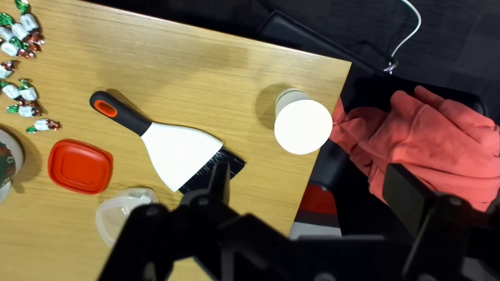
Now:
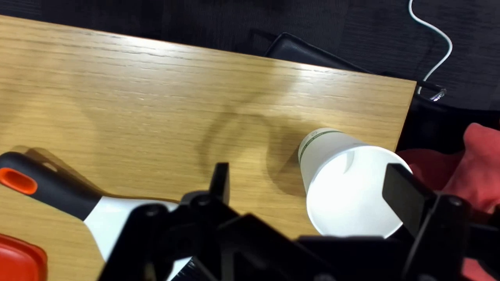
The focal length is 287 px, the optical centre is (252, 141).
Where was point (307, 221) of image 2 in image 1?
[278, 146]
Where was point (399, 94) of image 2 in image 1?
[341, 70]
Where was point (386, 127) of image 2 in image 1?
[331, 90]
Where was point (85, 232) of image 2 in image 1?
[139, 145]
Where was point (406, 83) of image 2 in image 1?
[345, 63]
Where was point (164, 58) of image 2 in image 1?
[195, 37]
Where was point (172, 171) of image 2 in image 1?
[195, 109]
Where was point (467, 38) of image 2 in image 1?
[438, 15]
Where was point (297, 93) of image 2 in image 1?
[276, 64]
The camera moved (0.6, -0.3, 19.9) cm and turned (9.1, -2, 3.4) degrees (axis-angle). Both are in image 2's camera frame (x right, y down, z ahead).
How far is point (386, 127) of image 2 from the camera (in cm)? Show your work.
Match in image 1: (331, 90)
Lens distortion: small
Corrected for the turn = (331, 90) rotated by (-9.1, 2, -3.4) degrees = (339, 131)
Parallax in x = 339 - 386 = -47 px
Pixels from centre = 339 - 252 = 87 px
Depth = (focal length * move right - pixels from centre * move ahead) / parallax = (287 * 0.6 - 87 * 19.9) / (-47) = (172.2 - 1731.3) / (-47) = -1559.1 / (-47) = 33.2 cm
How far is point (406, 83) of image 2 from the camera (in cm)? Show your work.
Match in image 1: (345, 63)
Lens distortion: small
Corrected for the turn = (345, 63) rotated by (-9.1, 2, -3.4) degrees = (350, 104)
Parallax in x = 350 - 406 = -56 px
Pixels from centre = 350 - 252 = 98 px
Depth = (focal length * move right - pixels from centre * move ahead) / parallax = (287 * 0.6 - 98 * 19.9) / (-56) = (172.2 - 1950.2) / (-56) = -1778 / (-56) = 31.8 cm
